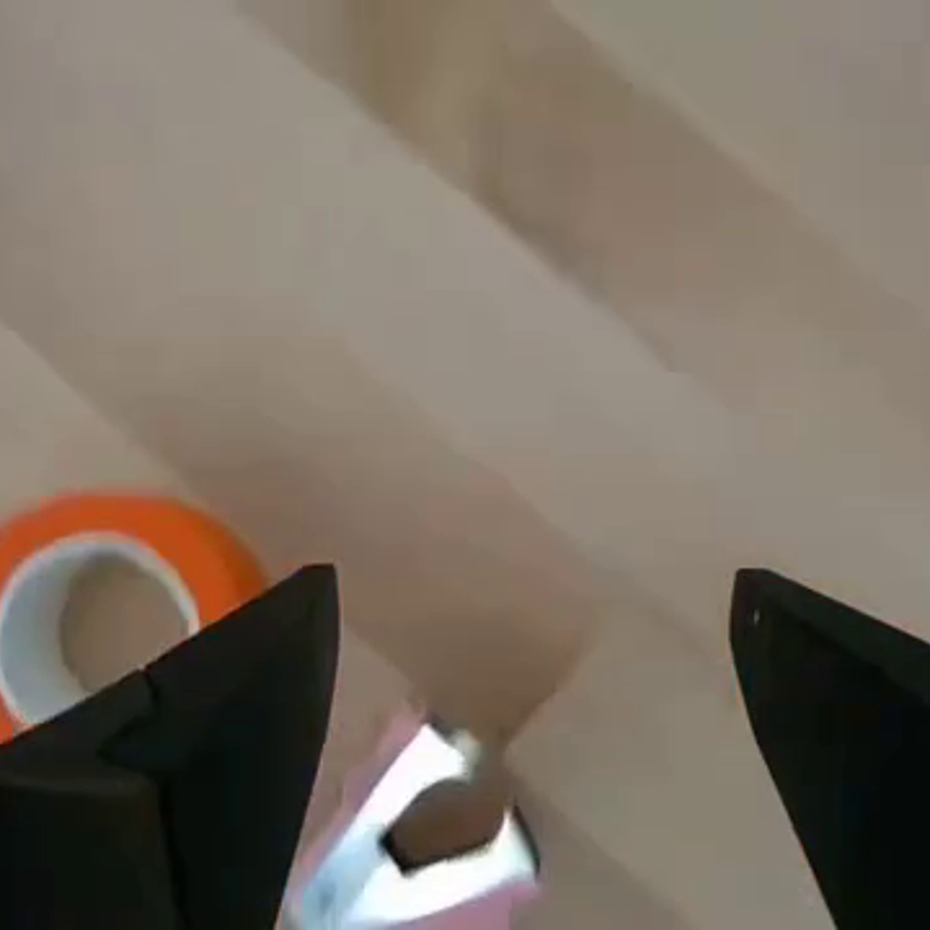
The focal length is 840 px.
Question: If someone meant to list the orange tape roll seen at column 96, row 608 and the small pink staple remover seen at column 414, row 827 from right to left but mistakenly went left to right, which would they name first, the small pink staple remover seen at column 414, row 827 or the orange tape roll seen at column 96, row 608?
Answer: the orange tape roll

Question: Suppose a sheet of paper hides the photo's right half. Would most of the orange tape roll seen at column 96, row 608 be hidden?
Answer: no

